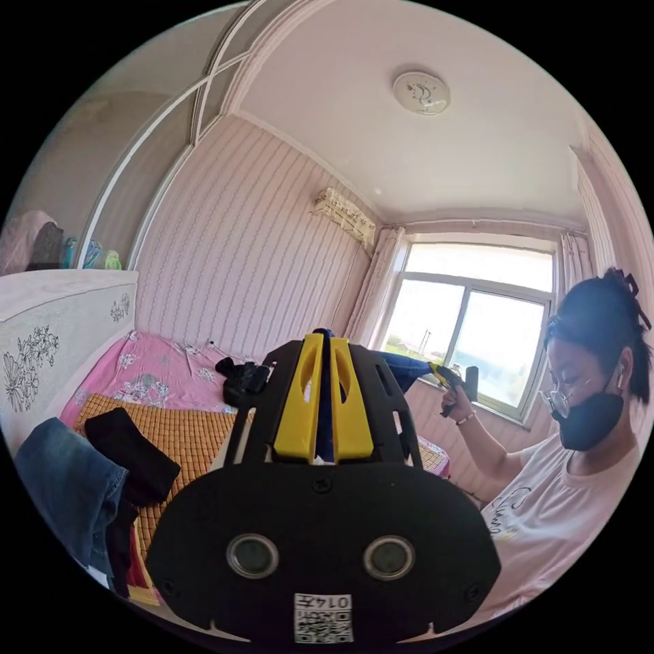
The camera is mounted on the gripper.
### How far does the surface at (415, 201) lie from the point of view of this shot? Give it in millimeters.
That's 1895mm.

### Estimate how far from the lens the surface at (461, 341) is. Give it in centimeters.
192.8cm.

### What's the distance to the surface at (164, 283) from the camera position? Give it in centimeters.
Around 131.1cm.

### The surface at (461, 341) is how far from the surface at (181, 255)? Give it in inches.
Best guess: 119.0in.

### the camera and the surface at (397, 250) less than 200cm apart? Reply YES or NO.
NO

